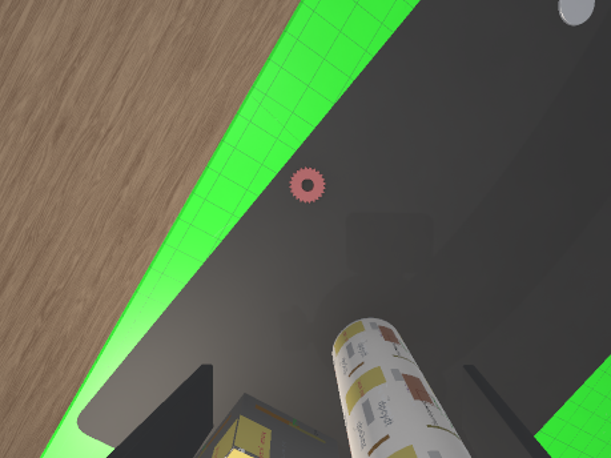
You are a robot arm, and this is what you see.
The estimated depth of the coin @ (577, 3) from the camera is 20.2 cm.
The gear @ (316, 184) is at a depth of 21.9 cm.
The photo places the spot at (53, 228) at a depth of 110.1 cm.
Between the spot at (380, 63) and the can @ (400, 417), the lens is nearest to the can @ (400, 417).
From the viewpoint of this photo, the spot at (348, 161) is 22.4 cm away.
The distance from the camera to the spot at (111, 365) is 25.2 cm.
